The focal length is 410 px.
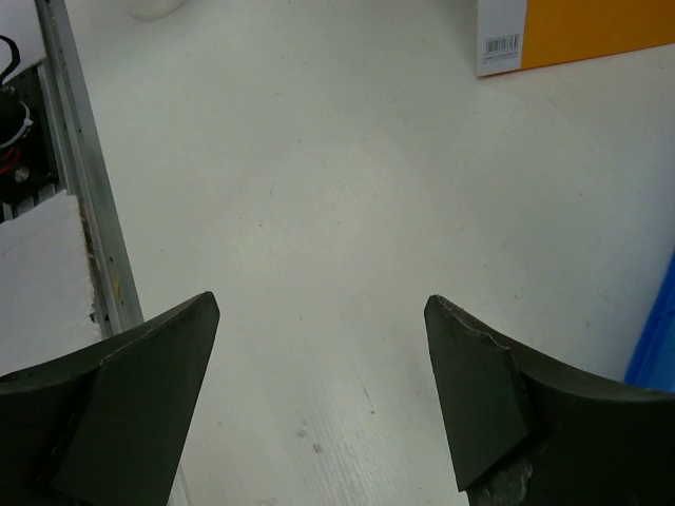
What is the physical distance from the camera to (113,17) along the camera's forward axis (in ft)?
1.775

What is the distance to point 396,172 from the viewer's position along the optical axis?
1.156 feet

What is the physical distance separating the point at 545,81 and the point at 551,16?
1.91 inches

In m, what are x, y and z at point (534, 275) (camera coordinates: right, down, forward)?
(0.141, 0.012, 0.295)

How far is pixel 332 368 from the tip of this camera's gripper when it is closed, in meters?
0.175

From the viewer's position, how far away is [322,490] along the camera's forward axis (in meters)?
0.285

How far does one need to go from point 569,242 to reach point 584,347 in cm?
7.4

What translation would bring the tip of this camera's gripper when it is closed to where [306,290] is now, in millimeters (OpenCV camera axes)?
(-19, 9, 189)

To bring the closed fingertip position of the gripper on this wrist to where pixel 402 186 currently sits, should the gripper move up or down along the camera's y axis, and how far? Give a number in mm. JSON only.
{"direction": "up", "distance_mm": 78}

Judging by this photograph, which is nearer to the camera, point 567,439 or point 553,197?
point 567,439

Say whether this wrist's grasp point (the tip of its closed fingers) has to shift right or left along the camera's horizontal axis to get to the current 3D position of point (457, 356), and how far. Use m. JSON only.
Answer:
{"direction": "right", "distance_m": 0.039}

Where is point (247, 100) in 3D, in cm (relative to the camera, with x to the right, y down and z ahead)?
(-9.4, -16.4, 42.6)

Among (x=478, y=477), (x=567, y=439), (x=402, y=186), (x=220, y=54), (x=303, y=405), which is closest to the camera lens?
(x=567, y=439)

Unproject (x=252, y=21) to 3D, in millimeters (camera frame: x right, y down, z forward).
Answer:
(-97, -270, 464)

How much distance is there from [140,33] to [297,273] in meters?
0.403

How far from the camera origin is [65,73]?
54.3 cm

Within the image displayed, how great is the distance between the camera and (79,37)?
0.548m

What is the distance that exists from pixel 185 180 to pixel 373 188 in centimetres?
19.4

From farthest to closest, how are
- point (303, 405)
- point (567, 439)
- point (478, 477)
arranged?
point (303, 405)
point (478, 477)
point (567, 439)

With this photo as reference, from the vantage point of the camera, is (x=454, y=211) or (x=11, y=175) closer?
(x=454, y=211)

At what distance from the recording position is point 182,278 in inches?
14.74

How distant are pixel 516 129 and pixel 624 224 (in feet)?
0.360

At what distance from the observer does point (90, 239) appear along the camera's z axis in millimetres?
426

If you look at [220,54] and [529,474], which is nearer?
[529,474]

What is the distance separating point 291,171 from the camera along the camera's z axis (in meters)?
0.381

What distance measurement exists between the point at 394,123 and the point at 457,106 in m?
0.055

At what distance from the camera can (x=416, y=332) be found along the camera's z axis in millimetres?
304
